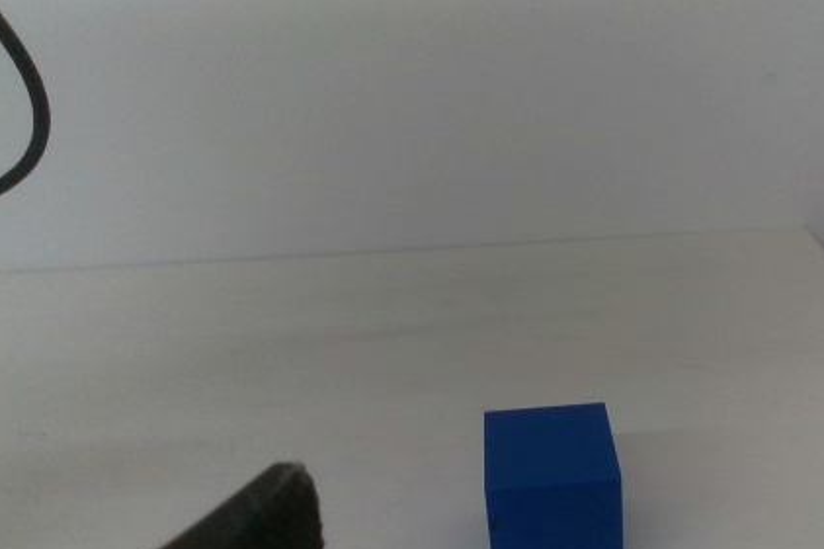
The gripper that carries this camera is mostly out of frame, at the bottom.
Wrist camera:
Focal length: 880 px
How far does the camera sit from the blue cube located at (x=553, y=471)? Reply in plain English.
Maybe 319 millimeters.
